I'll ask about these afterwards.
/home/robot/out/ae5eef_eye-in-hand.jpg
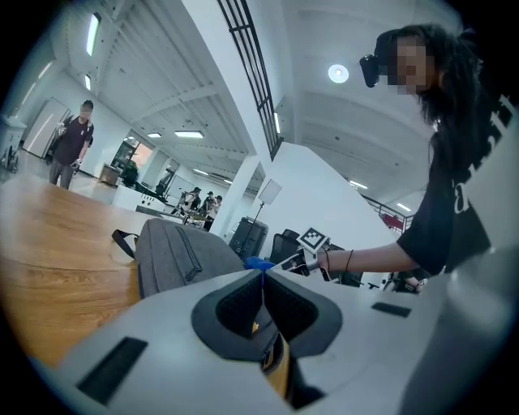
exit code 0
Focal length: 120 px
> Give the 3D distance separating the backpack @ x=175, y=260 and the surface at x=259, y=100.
I'd say 3.05m.
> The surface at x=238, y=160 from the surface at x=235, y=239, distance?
Close to 2.29m.
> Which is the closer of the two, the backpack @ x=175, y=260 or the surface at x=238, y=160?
That's the backpack @ x=175, y=260.
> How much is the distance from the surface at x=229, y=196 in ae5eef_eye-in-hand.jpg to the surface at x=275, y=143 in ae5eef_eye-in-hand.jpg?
That's roughly 2.58m.
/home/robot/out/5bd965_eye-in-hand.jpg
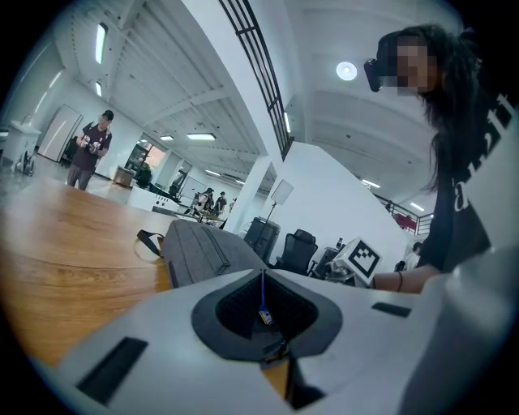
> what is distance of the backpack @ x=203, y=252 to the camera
Its depth is about 0.25m.
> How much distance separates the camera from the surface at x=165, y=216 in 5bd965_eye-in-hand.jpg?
Estimated at 0.69m.
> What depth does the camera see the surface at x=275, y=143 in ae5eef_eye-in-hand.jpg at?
3.79m, roughly.
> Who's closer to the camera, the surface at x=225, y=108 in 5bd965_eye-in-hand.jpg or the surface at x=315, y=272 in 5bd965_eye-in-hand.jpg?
The surface at x=315, y=272 in 5bd965_eye-in-hand.jpg is closest.
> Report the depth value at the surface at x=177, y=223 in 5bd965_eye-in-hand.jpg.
0.35m, roughly.
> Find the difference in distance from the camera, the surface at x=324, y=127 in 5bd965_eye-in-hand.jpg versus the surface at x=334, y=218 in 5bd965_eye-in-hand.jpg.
Estimated 1.74m.
